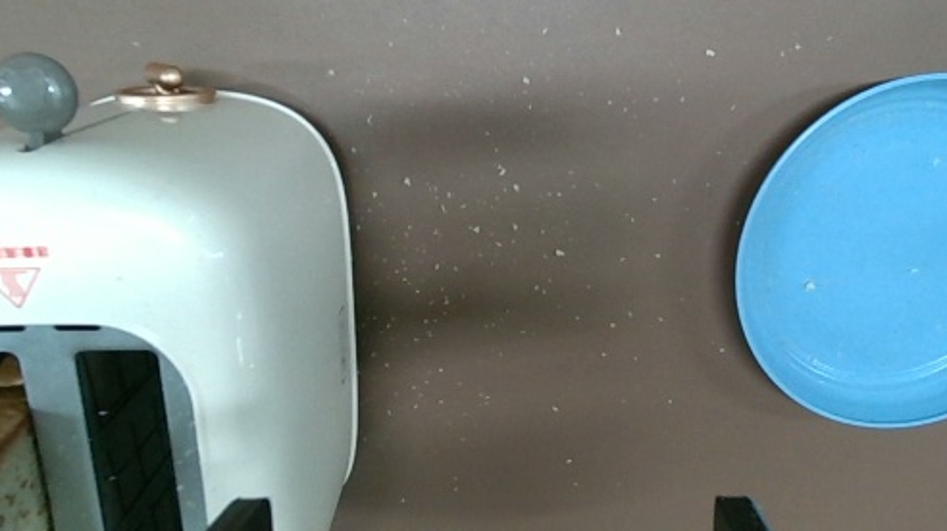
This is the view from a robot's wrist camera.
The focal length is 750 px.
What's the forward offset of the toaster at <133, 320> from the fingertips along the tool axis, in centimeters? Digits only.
6.0
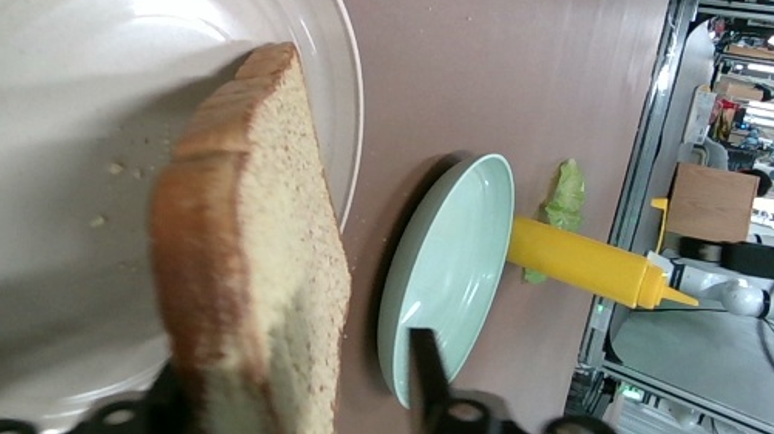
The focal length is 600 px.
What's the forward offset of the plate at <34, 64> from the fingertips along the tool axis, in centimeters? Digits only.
0.6
